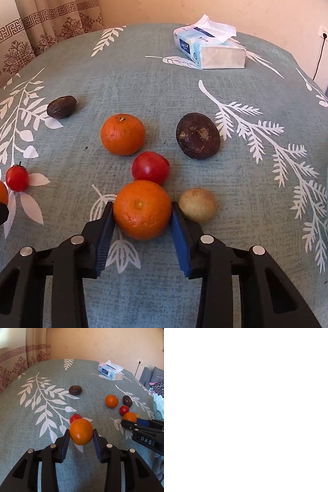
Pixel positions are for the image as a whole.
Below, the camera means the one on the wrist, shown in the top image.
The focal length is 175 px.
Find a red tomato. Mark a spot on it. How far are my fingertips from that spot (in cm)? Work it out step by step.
Where the fingertips would meet: pixel (141, 211), depth: about 12.9 cm
Red tomato: pixel (150, 167), depth: about 12.4 cm
Ahead = object depth - fingertip depth = 12.4 - 12.9 = -0.5 cm
Right of the fingertips: about 0.6 cm
Down from the fingertips: about -3.4 cm
Total distance = sqrt(ahead^2 + right^2 + down^2) = sqrt((-0.5)^2 + 0.6^2 + (-3.4)^2) = 3.5 cm
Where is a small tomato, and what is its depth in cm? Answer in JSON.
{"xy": [17, 177], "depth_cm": 14.2}
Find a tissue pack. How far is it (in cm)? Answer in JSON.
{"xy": [211, 48], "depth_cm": 20.7}
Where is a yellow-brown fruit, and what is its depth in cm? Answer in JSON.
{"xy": [197, 204], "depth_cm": 10.4}
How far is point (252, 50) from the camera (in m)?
0.28
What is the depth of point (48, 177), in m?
0.16
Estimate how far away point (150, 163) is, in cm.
12.5
